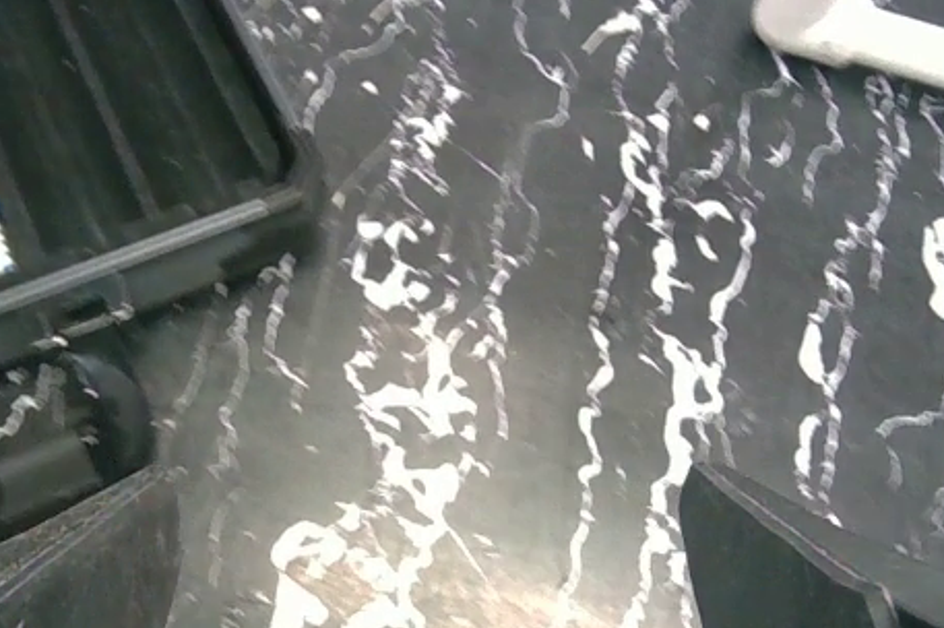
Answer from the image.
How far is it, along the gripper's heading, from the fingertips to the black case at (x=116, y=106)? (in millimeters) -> Still 241 millimeters.
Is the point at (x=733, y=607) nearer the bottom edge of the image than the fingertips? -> Yes.
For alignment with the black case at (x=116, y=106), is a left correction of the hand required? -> yes
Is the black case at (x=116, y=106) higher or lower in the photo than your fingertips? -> In the photo, the black case at (x=116, y=106) appears higher than the fingertips.
